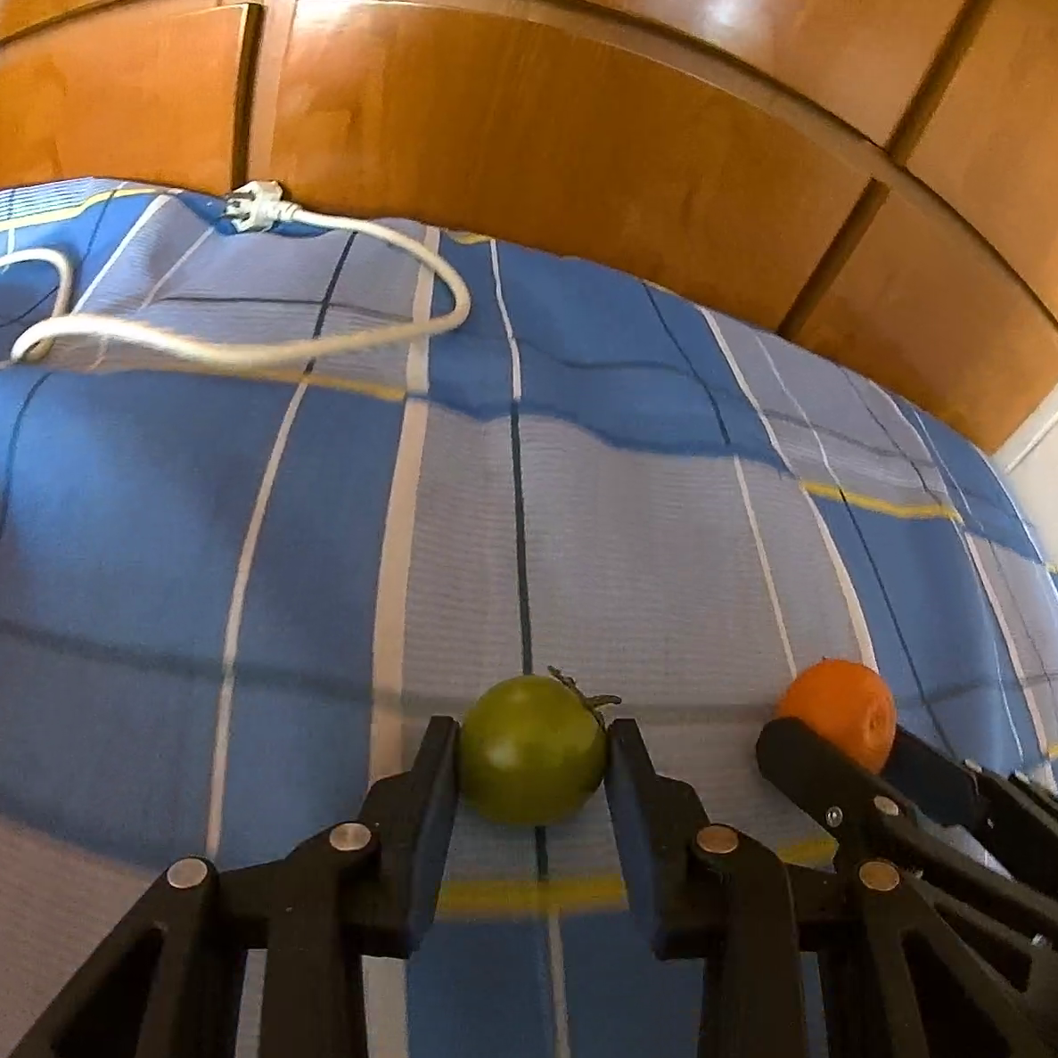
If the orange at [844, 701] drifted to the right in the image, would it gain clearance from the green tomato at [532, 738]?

Yes

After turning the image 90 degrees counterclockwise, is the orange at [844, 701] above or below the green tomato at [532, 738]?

Above

